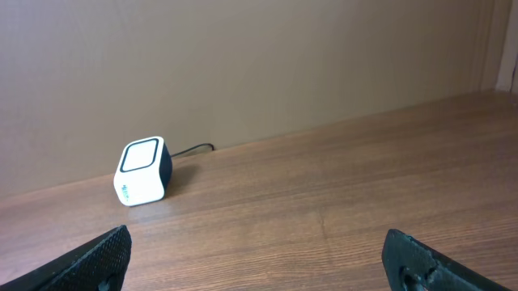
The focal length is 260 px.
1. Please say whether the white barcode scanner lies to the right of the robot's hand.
no
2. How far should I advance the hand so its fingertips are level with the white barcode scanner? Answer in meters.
That'd be 0.347 metres.
